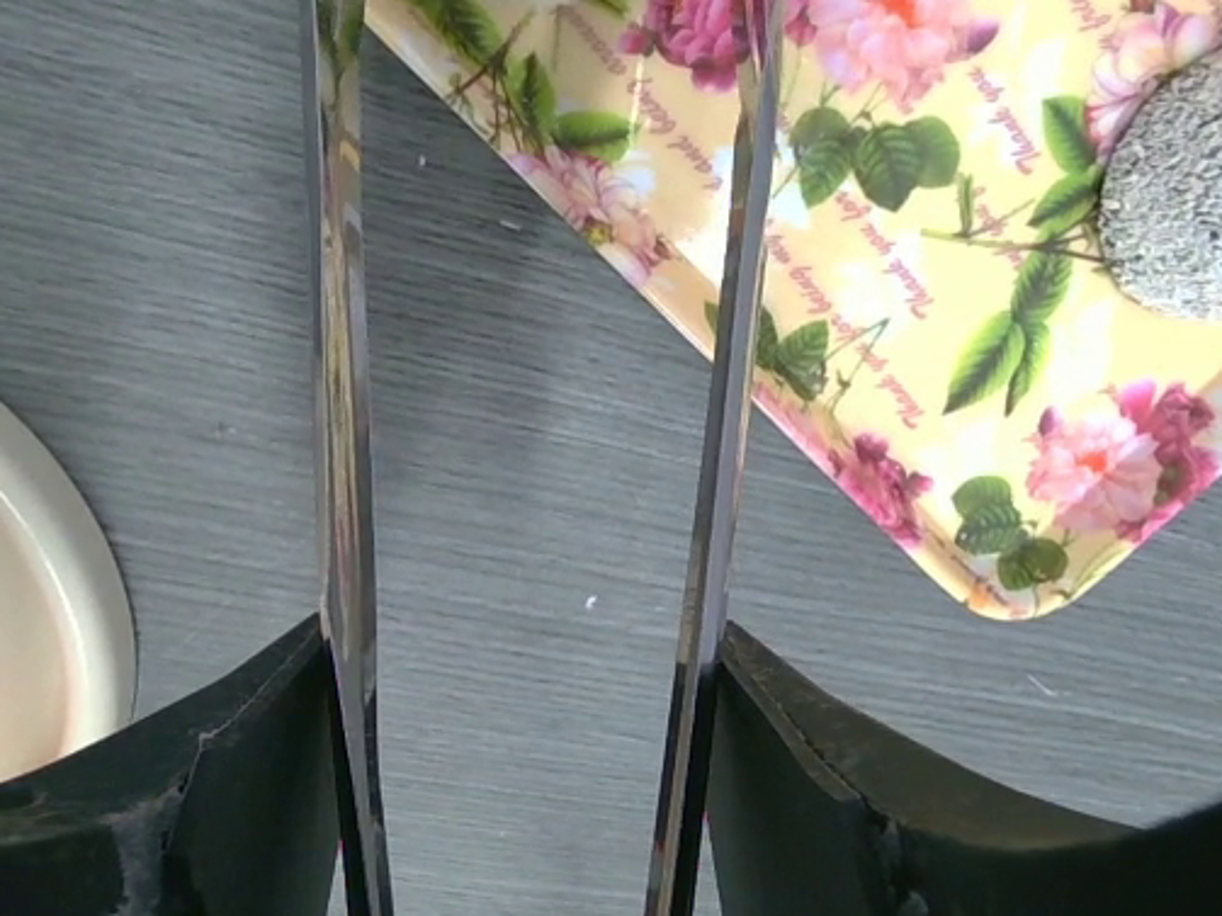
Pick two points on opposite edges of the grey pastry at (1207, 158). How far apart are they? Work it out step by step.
Real size ≈ 5.3 cm
Edges: (1207, 54), (1207, 319)
Size in pixels = 319 - 54 = 265 px
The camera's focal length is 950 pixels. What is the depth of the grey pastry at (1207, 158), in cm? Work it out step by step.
Depth = focal length × real size / size in pixels = 950 × 5.3 / 265 = 19.0 cm
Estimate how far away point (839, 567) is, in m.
0.239
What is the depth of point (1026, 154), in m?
0.200
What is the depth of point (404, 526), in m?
0.220
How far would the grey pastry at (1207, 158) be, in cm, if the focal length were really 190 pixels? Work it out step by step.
Depth = focal length × real size / size in pixels = 190 × 5.3 / 265 = 3.8 cm
